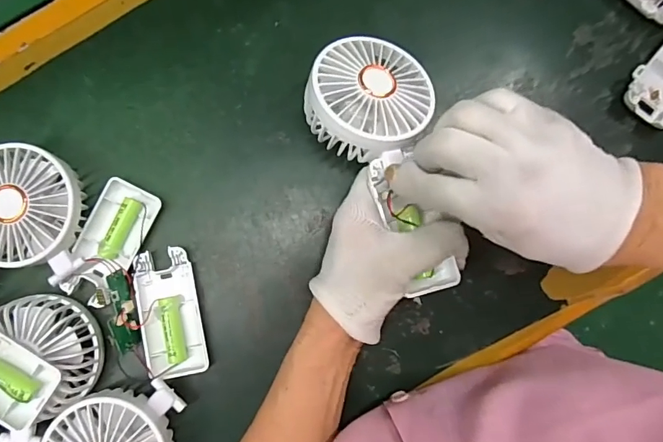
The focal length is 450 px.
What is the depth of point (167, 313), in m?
0.334
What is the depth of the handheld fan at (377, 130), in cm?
31.1
